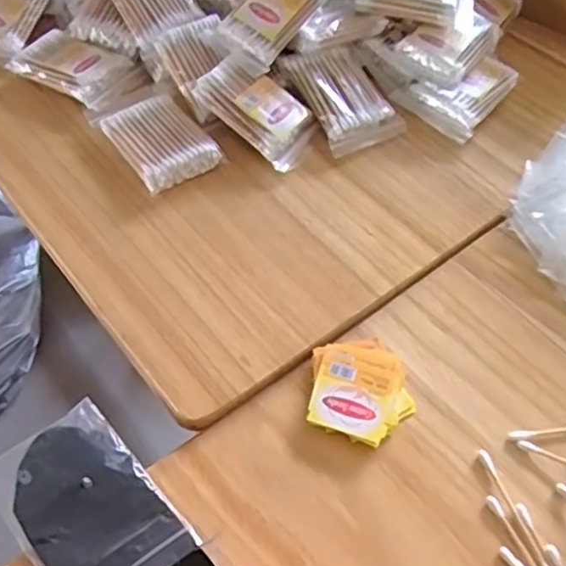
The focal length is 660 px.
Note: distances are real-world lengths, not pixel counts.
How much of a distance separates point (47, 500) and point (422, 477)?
190 millimetres

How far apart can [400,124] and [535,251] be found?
0.140 m

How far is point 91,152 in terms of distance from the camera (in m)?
0.463

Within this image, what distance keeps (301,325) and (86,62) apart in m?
0.279

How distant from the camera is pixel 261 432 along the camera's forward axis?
13.89 inches

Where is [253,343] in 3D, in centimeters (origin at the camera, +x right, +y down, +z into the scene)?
(-1.7, 3.5, 37.7)

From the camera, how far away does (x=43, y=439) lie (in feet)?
1.122

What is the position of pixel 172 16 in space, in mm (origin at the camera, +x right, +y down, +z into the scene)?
(-85, -204, 506)

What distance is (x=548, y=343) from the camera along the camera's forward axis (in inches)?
15.48

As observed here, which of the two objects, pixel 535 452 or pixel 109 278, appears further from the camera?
pixel 109 278

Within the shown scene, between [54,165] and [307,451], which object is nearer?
[307,451]

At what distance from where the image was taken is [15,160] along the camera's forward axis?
0.454 meters

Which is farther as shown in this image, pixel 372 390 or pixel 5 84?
pixel 5 84

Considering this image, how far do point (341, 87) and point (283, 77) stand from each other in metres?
0.045

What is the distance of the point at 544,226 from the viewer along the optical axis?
43.0 cm

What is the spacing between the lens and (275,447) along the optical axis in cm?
34.8

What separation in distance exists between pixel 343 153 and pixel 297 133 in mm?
35

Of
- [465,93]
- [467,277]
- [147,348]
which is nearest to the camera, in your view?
[147,348]

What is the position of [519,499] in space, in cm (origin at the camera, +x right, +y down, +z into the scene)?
(12.0, 11.0, 33.6)

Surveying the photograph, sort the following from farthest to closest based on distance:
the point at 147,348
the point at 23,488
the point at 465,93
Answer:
1. the point at 465,93
2. the point at 147,348
3. the point at 23,488

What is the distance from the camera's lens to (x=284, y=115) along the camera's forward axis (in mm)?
470

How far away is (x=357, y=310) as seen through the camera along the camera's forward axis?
39.8 centimetres

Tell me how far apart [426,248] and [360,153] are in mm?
92
